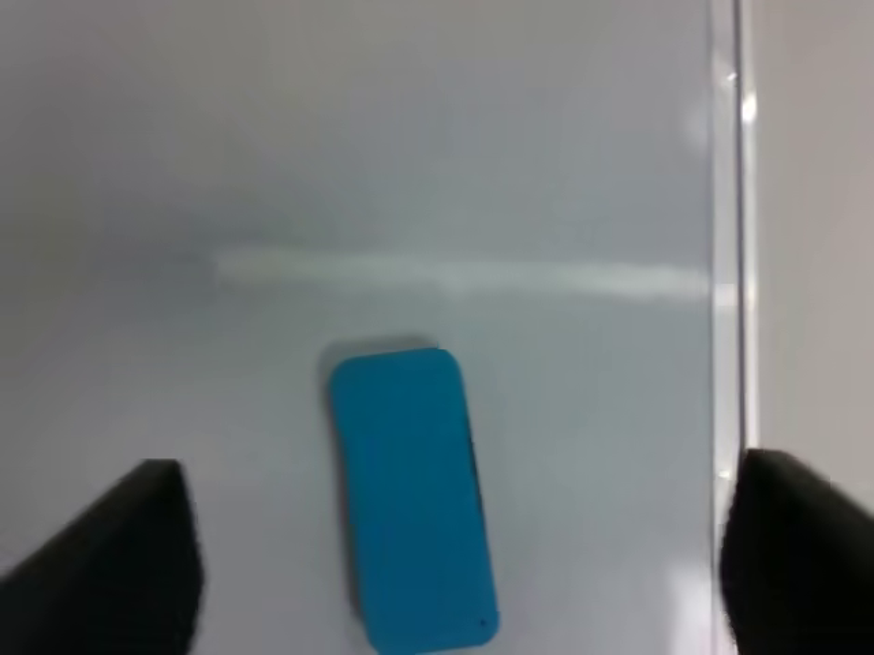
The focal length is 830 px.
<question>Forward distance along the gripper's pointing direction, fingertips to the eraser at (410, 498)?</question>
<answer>16.3 cm</answer>
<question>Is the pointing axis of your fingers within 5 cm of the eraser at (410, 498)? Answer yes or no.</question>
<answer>no</answer>
